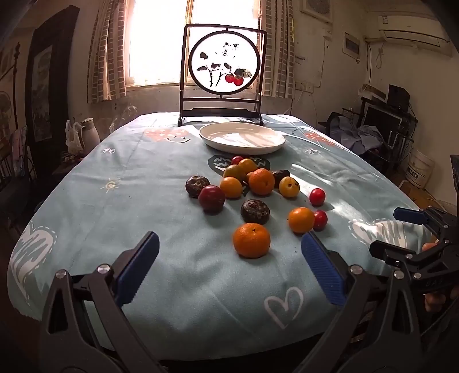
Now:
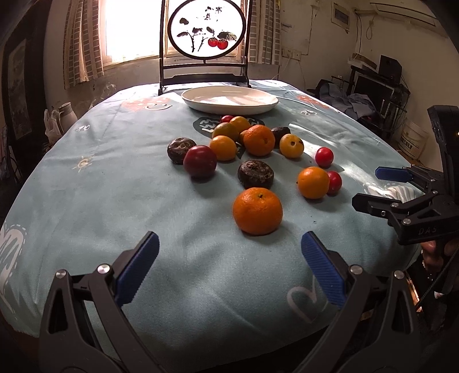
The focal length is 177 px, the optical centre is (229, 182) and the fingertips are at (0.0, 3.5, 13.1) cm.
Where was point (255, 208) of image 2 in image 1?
[249, 238]
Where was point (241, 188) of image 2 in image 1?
[242, 222]
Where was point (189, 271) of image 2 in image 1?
[197, 278]
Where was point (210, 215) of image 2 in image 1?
[216, 241]
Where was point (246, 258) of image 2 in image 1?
[238, 272]
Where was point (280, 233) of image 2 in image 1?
[267, 258]
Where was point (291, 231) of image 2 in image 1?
[275, 257]
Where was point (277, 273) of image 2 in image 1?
[259, 285]
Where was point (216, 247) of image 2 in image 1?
[218, 264]
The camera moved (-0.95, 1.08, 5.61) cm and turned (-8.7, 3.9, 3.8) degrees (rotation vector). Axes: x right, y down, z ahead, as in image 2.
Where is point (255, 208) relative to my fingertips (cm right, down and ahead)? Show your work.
In image 1: (249, 238)
Lens distortion: too large to triangulate
Estimated depth ≈ 13.9 cm
Right of the camera = (x - centre x) * depth / focal length = (255 - 229) * 13.9 / 177 = 2.0 cm
Down from the camera = (y - centre y) * depth / focal length = (208 - 182) * 13.9 / 177 = 2.0 cm
From the fingertips = (right, down, depth) - fingertips = (2.0, 2.0, 13.9) - (0.0, 3.5, 13.1) = (2.0, -1.5, 0.8) cm
Would the fingertips close on that exact spot? maybe
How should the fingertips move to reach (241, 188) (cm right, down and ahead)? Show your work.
In image 1: (242, 222)
Lens distortion: too large to triangulate
Estimated depth ≈ 20.0 cm
Right of the camera = (x - centre x) * depth / focal length = (241 - 229) * 20.0 / 177 = 1.4 cm
Down from the camera = (y - centre y) * depth / focal length = (188 - 182) * 20.0 / 177 = 0.7 cm
From the fingertips = (right, down, depth) - fingertips = (1.4, 0.7, 20.0) - (0.0, 3.5, 13.1) = (1.4, -2.8, 6.9) cm
Would the fingertips close on that exact spot? no
